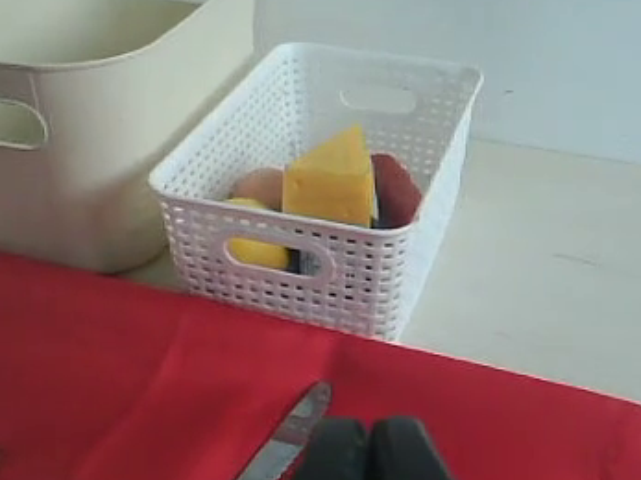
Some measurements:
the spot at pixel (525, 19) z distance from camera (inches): 25
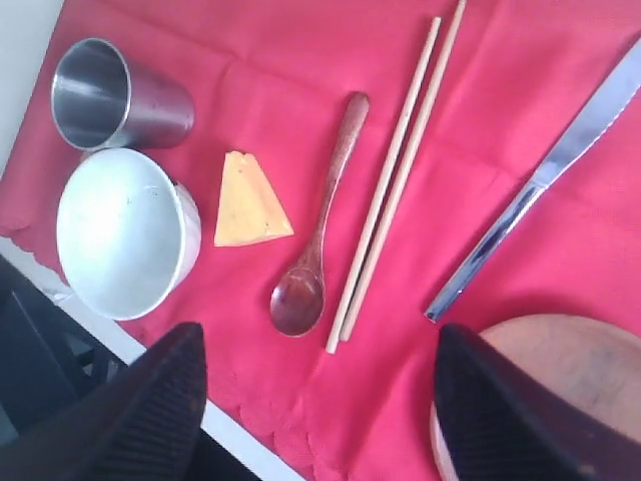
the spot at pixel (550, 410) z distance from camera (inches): 3
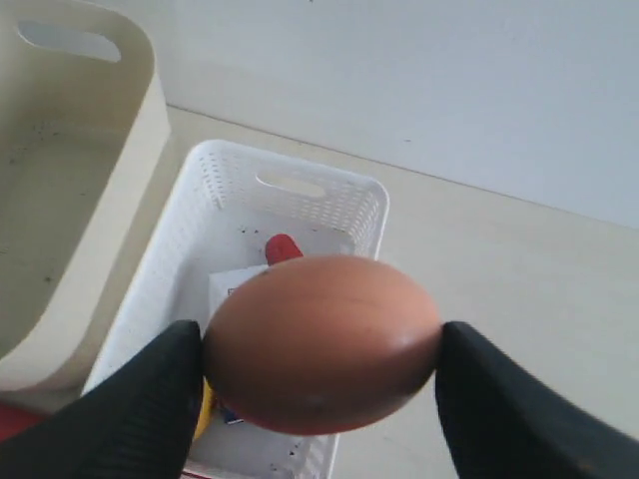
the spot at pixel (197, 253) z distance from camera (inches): 16
